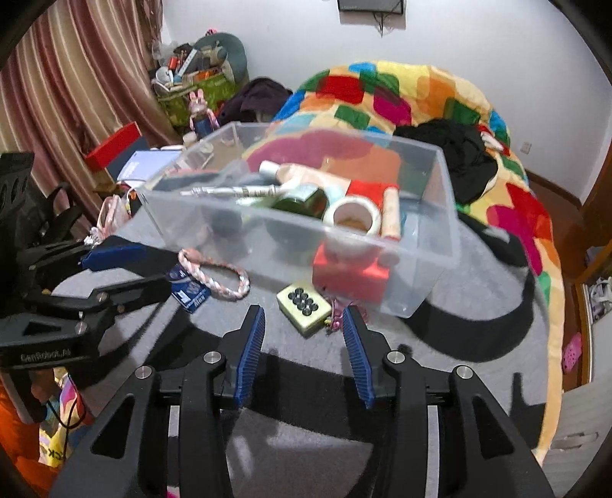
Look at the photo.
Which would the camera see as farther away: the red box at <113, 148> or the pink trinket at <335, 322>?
the red box
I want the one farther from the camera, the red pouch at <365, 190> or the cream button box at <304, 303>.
the red pouch
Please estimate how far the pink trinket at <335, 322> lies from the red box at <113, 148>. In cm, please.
114.8 cm
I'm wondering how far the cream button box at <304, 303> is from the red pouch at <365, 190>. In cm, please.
13.6 cm
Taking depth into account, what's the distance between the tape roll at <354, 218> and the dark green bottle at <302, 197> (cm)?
4.9 cm
